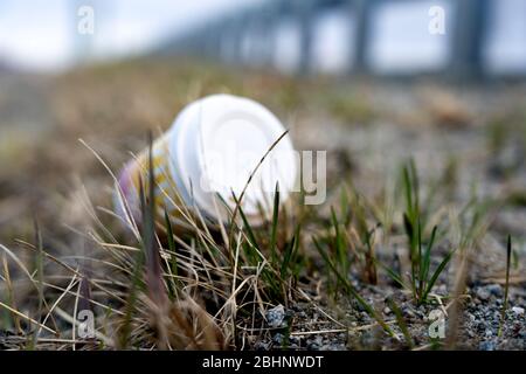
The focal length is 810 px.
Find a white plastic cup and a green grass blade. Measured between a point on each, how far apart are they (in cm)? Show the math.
White plastic cup: at (215, 163), depth ≈ 52.1 cm
Green grass blade: at (353, 290), depth ≈ 45.1 cm
Difference in the image plane ≈ 10.9 cm
Depth difference = 52.1 - 45.1 = 7.0 cm
Distance = sqrt(difference in the image plane^2 + depth difference^2) = sqrt(10.9^2 + 7.0^2) = 13.0 cm
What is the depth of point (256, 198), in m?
0.519
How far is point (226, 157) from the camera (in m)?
0.530
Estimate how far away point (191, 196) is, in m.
0.494
